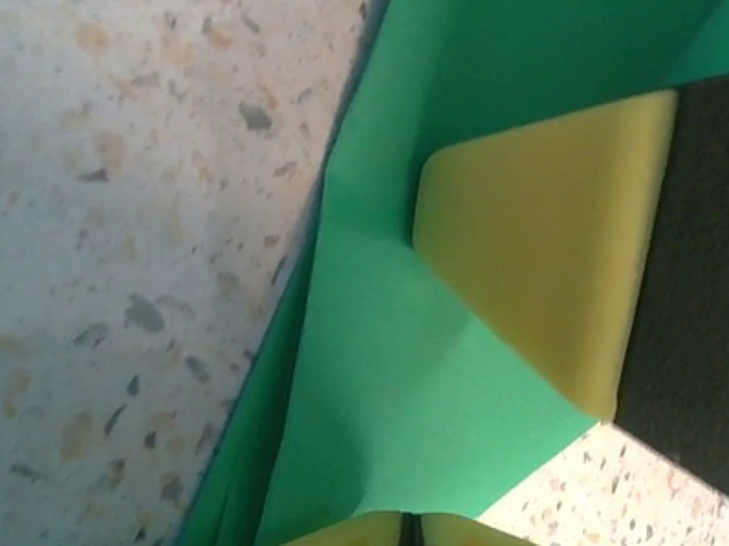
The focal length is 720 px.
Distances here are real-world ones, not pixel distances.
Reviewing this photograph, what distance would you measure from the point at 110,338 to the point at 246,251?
0.061 ft

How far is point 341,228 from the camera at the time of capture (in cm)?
9.5

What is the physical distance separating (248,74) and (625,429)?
0.193ft

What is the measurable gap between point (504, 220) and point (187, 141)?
0.124ft

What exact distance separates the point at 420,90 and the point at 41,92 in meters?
0.05

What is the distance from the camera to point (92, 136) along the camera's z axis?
76 mm

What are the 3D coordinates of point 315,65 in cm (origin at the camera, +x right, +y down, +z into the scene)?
(-0.6, -2.6, 9.0)

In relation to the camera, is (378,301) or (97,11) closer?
(97,11)

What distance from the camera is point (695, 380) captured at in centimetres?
7.0

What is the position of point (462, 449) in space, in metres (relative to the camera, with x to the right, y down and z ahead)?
(0.016, 0.028, 0.114)

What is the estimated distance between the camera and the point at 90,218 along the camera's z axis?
0.252 ft

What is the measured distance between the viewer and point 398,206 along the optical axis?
3.93 inches

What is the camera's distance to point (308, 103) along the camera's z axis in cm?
9.0

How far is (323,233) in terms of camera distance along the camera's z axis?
0.09 m

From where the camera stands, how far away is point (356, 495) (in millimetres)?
102

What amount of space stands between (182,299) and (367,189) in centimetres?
2.9

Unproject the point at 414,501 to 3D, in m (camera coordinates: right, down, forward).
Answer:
(0.008, 0.035, 0.109)

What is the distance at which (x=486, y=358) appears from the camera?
0.374 ft

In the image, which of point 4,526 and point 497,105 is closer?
point 4,526

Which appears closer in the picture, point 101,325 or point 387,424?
point 101,325
